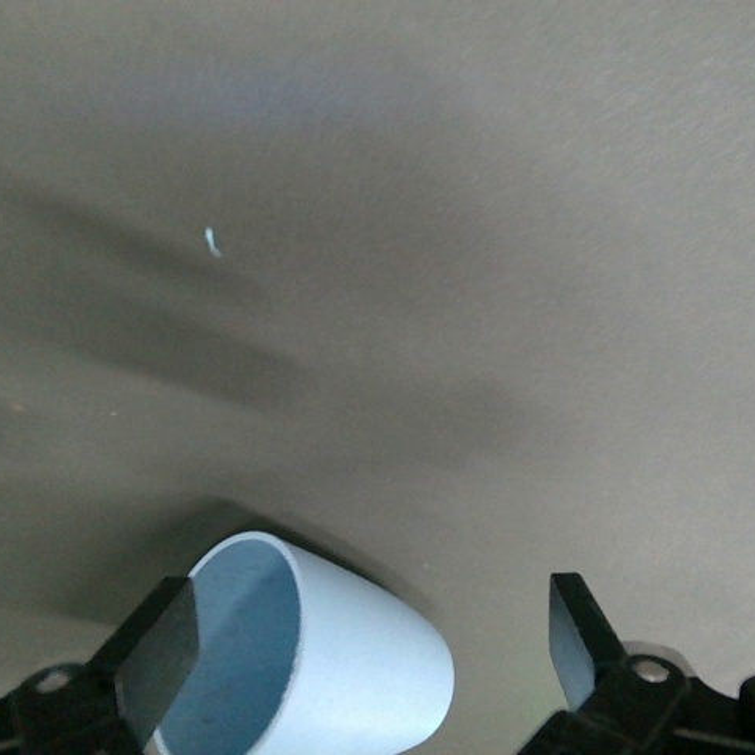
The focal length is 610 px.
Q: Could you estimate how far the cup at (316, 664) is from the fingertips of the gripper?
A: approx. 35 mm
